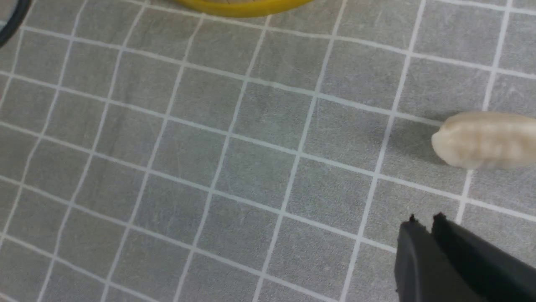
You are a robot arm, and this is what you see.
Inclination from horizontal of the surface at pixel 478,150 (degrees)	49
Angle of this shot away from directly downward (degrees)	17
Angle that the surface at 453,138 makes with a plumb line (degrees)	65
